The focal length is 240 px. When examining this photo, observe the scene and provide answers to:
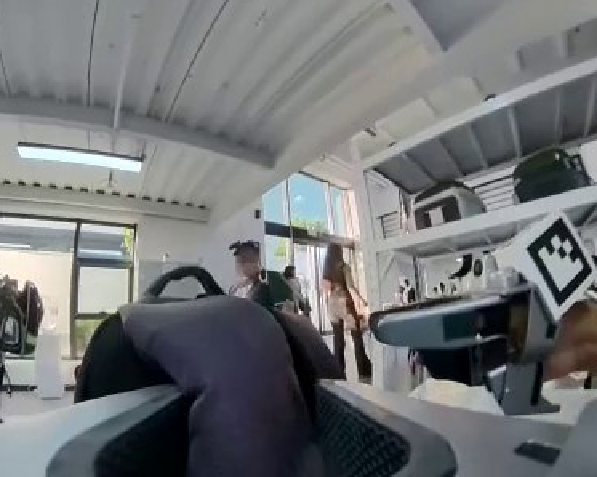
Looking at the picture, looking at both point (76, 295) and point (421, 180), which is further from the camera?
point (76, 295)

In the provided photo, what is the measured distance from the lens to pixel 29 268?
7.208 ft

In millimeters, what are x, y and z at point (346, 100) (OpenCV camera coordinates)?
(444, -1201, 2034)

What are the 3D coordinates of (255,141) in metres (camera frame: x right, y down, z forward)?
(-0.444, -1.072, 2.584)

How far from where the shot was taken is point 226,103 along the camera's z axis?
1990 millimetres

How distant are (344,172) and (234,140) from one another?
5300 millimetres

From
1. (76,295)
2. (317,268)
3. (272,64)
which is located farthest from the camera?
(317,268)

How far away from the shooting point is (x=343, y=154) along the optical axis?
666.6cm

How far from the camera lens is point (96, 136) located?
6.377 ft

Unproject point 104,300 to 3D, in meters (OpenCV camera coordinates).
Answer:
(-2.978, 0.910, 2.933)

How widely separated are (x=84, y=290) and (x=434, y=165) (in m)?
4.390

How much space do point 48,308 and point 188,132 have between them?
2951mm

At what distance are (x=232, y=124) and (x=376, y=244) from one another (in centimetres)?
189.2

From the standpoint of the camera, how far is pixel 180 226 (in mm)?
3841

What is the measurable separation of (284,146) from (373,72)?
3.871 feet

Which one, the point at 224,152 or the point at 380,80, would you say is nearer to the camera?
the point at 380,80

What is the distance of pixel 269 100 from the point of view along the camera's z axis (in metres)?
2.047

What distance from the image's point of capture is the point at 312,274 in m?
6.184

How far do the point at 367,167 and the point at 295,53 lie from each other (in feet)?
3.714

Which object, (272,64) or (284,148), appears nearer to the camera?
(272,64)

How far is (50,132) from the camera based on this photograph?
64.04 inches

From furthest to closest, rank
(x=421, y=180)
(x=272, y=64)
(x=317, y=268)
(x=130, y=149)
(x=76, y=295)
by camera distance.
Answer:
(x=317, y=268), (x=76, y=295), (x=130, y=149), (x=272, y=64), (x=421, y=180)

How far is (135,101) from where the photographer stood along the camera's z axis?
5.589 feet
